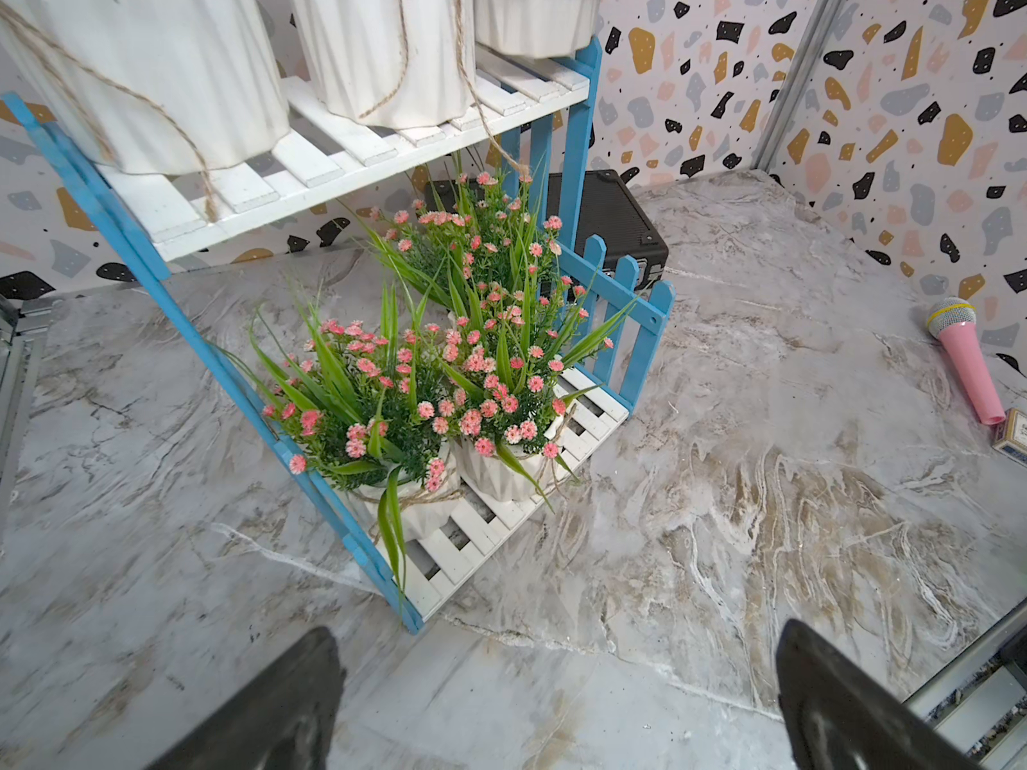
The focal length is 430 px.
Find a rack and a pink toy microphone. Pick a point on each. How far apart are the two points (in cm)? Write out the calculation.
Rack: pixel (147, 220), depth ≈ 17.2 cm
Pink toy microphone: pixel (952, 316), depth ≈ 59.2 cm
Difference across the image ≈ 70.7 cm
Depth difference = 59.2 - 17.2 = 42.0 cm
Distance = sqrt(difference across the image^2 + depth difference^2) = sqrt(70.7^2 + 42.0^2) = 82.2 cm
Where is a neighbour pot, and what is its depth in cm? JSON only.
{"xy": [186, 52], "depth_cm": 16.5}
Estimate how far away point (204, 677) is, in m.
0.314
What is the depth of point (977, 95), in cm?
58.9
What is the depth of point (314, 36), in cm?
20.6
